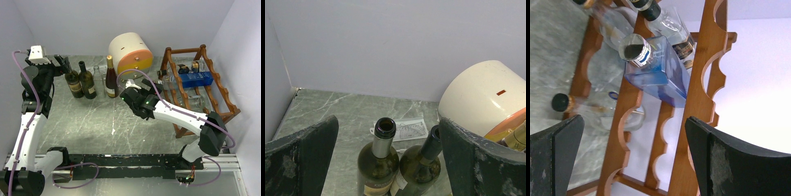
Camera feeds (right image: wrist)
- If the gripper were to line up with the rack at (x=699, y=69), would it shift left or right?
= right
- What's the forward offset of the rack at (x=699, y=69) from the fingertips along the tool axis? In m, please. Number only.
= 0.104
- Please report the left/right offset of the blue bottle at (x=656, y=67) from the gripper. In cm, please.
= 2.5 right
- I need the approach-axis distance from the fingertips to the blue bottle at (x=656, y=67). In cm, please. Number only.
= 9.0
